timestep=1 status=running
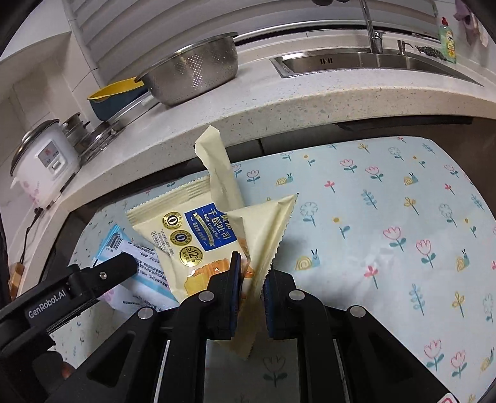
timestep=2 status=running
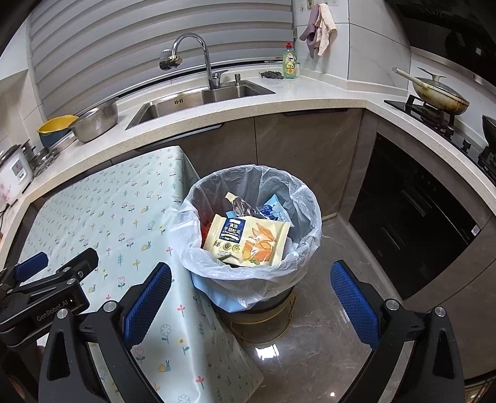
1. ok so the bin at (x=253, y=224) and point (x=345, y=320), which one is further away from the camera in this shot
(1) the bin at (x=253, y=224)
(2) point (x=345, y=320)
2
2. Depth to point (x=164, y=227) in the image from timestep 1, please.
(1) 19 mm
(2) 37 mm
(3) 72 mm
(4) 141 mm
4
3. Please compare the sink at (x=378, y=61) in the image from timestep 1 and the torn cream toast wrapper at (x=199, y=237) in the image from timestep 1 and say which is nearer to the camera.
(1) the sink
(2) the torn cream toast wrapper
2
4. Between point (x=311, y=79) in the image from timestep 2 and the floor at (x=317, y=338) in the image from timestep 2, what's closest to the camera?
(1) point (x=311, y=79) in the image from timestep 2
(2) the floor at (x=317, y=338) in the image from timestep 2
2
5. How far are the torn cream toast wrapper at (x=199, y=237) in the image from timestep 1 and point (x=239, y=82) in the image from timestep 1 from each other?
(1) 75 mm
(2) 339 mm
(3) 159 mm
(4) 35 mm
2
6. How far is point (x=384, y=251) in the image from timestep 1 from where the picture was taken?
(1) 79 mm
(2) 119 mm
2
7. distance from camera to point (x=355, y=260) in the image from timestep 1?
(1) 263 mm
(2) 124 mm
2
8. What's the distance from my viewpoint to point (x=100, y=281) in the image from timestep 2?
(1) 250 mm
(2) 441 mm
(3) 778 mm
1
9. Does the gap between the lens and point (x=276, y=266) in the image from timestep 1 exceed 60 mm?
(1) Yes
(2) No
1
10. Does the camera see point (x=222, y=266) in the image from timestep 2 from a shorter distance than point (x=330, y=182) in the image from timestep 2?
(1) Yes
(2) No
1
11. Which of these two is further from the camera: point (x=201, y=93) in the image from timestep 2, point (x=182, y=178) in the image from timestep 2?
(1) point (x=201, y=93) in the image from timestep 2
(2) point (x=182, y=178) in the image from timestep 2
1
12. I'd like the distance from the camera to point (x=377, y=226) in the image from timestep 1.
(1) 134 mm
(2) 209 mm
1
